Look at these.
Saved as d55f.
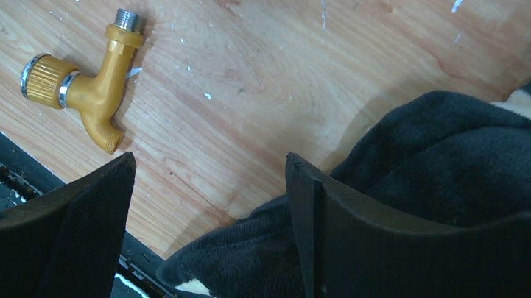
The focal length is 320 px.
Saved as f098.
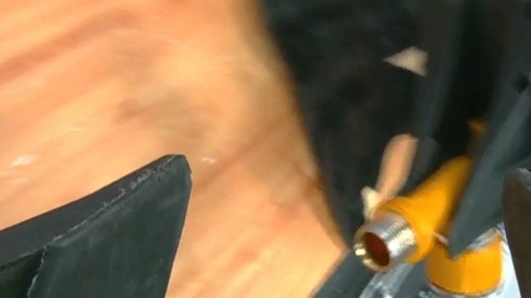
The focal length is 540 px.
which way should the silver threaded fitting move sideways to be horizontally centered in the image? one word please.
left

